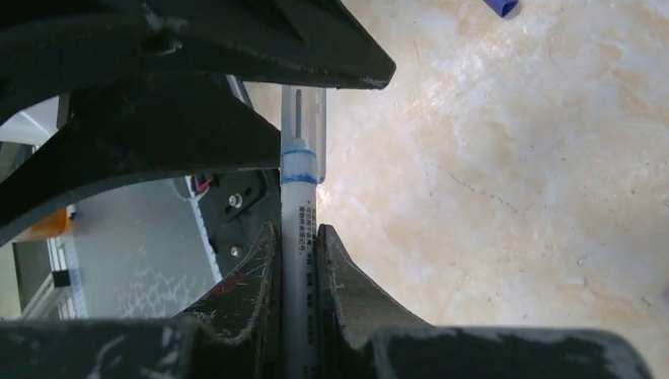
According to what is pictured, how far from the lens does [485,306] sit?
280 mm

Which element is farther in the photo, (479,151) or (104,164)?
(479,151)

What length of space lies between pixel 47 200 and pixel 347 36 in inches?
4.39

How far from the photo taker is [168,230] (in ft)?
1.684

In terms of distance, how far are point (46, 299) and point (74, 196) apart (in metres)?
0.719

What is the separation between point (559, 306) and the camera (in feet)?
0.829

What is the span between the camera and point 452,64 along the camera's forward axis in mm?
292

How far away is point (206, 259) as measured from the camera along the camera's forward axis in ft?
1.525

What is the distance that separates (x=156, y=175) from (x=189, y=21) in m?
0.084

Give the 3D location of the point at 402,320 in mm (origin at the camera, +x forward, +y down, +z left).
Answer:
(75, 22, -11)

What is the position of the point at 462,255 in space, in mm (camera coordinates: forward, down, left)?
(289, 43, -83)

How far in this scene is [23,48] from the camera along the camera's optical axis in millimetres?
67

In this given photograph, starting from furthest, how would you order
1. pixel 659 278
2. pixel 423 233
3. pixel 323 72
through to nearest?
1. pixel 423 233
2. pixel 659 278
3. pixel 323 72

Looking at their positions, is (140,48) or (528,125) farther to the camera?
(528,125)

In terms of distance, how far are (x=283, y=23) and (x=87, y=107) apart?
8.9 cm

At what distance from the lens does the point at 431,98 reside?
303 millimetres

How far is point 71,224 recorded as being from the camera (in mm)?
710

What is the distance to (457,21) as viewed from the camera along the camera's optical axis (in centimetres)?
28.9

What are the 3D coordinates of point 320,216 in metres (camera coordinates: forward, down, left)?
(0.368, 0.022, 0.012)

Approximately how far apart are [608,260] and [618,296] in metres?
0.019

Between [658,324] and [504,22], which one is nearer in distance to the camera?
[658,324]

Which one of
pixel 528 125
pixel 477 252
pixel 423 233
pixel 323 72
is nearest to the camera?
pixel 323 72

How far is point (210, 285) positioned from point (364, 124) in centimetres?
24.6
